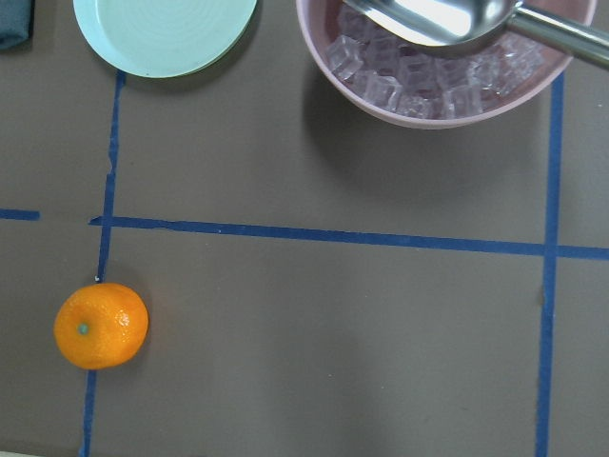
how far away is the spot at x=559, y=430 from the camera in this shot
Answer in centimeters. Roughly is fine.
36 cm
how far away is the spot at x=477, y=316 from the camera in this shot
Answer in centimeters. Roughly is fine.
38 cm
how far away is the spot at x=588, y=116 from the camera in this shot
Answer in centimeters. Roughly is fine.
37 cm
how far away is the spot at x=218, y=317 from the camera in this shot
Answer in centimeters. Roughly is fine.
40 cm
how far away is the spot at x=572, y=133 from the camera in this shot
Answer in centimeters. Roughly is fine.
37 cm
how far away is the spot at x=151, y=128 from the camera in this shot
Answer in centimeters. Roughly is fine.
42 cm
